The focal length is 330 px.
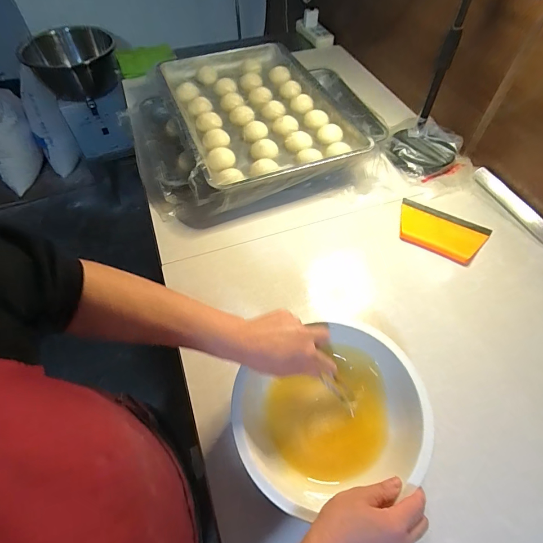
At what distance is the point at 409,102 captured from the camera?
1.185 m

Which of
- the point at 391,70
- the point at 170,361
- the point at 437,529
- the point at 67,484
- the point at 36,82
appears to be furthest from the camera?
the point at 36,82

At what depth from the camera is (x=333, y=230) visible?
740 mm

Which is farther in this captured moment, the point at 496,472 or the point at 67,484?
the point at 496,472

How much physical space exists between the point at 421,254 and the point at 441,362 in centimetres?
23.6

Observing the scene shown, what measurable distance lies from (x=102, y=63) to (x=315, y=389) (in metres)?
1.625

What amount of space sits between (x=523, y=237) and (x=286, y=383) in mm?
629

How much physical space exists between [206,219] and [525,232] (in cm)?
71.1

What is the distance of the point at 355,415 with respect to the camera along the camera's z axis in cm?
49.1

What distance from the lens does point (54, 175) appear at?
7.015ft

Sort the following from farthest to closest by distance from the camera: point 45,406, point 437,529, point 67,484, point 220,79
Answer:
point 220,79 > point 437,529 > point 45,406 > point 67,484

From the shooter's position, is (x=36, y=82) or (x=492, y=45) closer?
(x=492, y=45)

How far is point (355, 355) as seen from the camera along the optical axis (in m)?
0.518

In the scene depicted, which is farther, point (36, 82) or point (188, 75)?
point (36, 82)

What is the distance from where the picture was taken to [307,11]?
1409 millimetres

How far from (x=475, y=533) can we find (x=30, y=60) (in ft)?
6.446

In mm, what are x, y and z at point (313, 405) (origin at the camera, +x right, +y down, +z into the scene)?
(63, 202, 503)

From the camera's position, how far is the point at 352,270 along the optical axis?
683mm

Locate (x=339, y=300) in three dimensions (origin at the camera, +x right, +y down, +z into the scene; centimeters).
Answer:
(12.9, 5.5, 63.5)

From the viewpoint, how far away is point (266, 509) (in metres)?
0.453

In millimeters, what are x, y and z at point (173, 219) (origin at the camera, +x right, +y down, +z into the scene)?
(-221, -116, 750)

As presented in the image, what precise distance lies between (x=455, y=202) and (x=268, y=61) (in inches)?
28.42

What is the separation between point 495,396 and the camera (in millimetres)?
528
